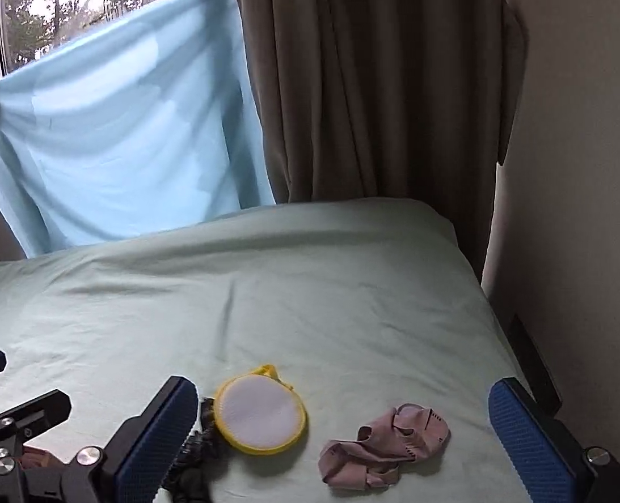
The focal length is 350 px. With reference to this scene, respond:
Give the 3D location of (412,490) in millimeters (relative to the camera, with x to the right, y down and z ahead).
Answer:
(103, 247, 288)

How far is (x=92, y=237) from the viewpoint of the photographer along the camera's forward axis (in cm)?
110.5

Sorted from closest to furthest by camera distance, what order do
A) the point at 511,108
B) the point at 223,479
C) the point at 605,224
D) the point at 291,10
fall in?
the point at 223,479 → the point at 605,224 → the point at 291,10 → the point at 511,108

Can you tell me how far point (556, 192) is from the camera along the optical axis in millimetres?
503

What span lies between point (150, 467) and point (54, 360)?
0.653 metres

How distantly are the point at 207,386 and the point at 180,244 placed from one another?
0.346m

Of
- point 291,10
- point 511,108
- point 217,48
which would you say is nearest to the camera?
point 291,10

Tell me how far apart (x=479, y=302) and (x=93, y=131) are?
1.115 metres

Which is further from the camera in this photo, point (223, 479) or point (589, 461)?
point (223, 479)

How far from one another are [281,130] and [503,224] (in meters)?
0.541

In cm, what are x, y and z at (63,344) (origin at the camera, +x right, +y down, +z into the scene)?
(-50.2, 16.9, 55.3)

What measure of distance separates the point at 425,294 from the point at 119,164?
95.0 cm

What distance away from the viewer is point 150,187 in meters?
0.998

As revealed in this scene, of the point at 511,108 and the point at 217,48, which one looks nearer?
the point at 511,108

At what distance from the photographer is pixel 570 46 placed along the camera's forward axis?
0.368 metres

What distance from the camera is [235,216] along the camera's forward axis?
747 mm

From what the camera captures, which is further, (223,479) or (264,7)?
(264,7)

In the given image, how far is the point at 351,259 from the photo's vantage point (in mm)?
616

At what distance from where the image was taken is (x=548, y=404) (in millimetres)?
512

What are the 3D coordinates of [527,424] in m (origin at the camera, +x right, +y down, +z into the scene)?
(0.061, 0.048, 0.076)

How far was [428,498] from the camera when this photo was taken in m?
0.275

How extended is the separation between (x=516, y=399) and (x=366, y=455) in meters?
0.274

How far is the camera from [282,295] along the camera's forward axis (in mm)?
577
